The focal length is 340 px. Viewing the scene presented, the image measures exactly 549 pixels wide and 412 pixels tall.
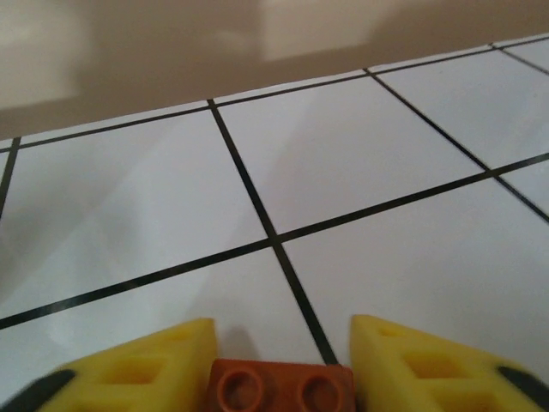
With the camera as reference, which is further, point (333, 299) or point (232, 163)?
point (232, 163)

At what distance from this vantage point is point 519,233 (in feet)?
0.40

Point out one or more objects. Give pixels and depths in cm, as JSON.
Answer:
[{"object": "tiled tabletop", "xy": [360, 164], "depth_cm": 15.1}]

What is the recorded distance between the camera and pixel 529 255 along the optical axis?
11.6cm

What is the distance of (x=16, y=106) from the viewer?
21.7cm

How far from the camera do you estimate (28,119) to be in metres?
0.22

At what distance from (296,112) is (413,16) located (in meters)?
0.18

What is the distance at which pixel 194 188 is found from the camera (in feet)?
0.47

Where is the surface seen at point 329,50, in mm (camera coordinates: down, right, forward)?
(-127, 45, 270)

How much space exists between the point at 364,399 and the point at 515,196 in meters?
0.11

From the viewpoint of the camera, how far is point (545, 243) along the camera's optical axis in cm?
11.9

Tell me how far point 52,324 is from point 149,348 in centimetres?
5.2

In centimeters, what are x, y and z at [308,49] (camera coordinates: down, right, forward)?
(-12.5, 2.7, 26.2)

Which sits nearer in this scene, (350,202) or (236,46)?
(350,202)

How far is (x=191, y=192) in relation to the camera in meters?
0.14

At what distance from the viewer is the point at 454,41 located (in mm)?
311

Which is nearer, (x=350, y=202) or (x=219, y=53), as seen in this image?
(x=350, y=202)

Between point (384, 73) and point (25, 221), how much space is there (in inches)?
8.04
